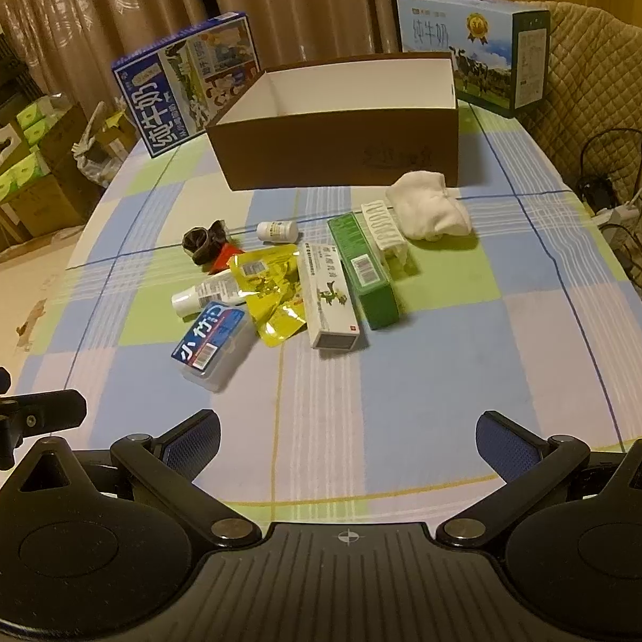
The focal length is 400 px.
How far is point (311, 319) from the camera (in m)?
0.366
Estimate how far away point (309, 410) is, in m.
0.344
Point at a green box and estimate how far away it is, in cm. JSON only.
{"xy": [365, 271], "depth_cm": 35.7}
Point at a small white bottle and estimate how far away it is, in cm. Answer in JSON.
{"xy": [276, 231], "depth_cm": 46.9}
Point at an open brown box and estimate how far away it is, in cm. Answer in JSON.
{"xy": [344, 148], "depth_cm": 48.6}
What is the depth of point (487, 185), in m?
0.500
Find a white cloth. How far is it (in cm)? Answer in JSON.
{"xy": [431, 207], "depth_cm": 41.1}
